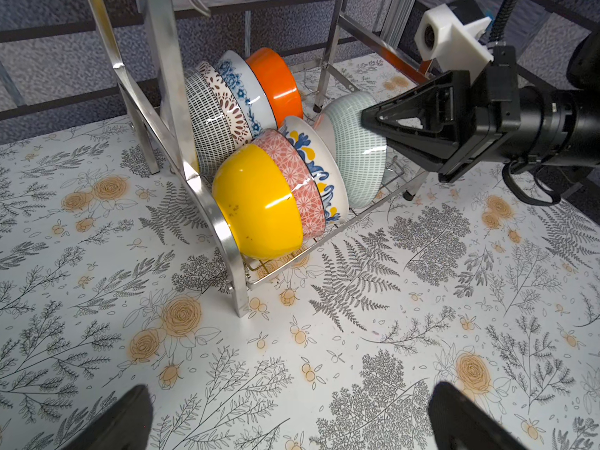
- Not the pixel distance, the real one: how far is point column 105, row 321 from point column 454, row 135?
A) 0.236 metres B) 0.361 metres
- B
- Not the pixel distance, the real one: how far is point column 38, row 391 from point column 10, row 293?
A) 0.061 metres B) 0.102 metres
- B
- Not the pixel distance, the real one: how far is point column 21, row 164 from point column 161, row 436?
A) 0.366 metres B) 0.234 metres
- A
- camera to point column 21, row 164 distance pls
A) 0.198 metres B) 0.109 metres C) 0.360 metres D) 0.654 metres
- C
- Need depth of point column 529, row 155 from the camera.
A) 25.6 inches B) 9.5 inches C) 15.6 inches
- B
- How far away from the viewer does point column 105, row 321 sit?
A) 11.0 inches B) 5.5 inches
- A
